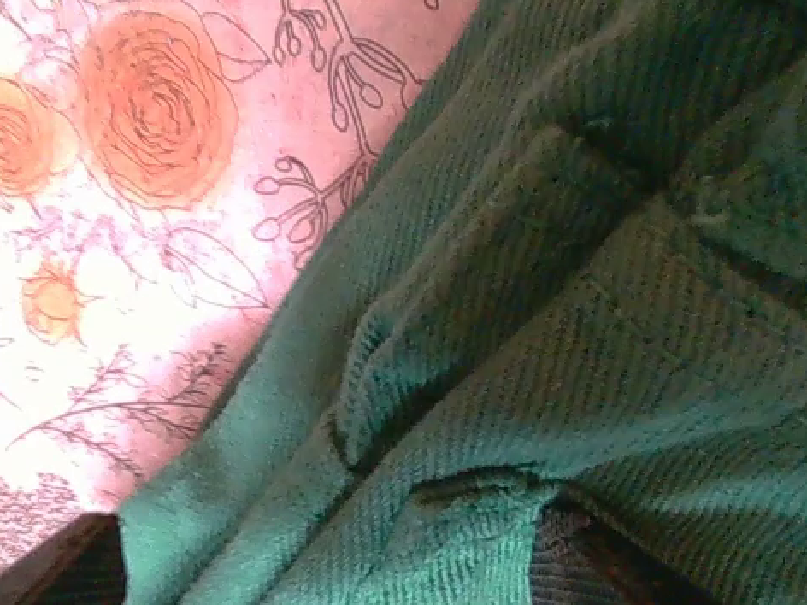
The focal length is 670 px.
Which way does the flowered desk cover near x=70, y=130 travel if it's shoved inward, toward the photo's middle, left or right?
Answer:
right
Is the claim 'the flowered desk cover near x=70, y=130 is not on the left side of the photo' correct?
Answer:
no
